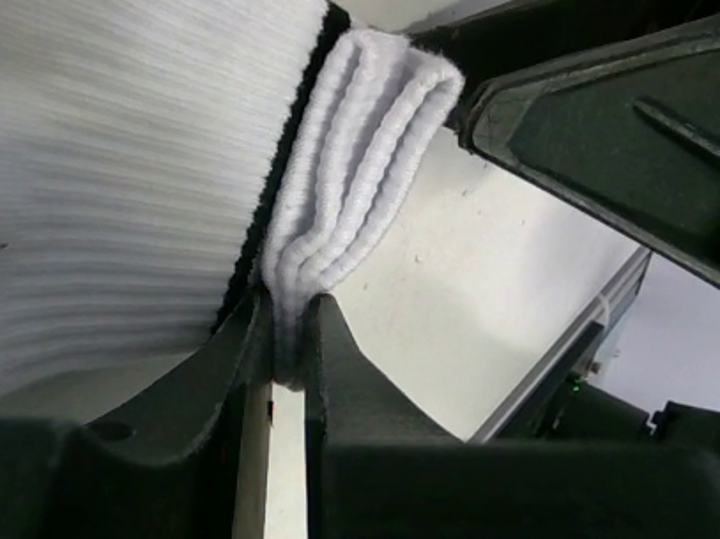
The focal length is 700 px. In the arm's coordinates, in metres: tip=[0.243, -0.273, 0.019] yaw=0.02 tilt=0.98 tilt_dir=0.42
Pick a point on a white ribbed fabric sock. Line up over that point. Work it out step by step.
White ribbed fabric sock: pixel (30, 73)
Going straight down, the gripper lands at: (254, 286)
Gap right in the image ~ -0.043 m
Gap up in the image ~ 0.062 m
Image right, in the arm's axes = (cos(yaw), sin(yaw)) = (cos(0.02), sin(0.02)) = (1.000, 0.020)
Image up, in the arm's axes = (-sin(yaw), cos(yaw)) = (-0.020, 1.000)
Move = gap right * image right + gap up * image up = -0.043 * (1.000, 0.020) + 0.062 * (-0.020, 1.000) = (-0.044, 0.061) m
Goal = tip + move = (0.243, -0.273) + (-0.044, 0.061) = (0.199, -0.212) m
Length of the move = sqrt((-0.044)**2 + 0.061**2) = 0.075 m
Lined up to begin with (within 0.02 m)? 0.075 >= 0.02, so no
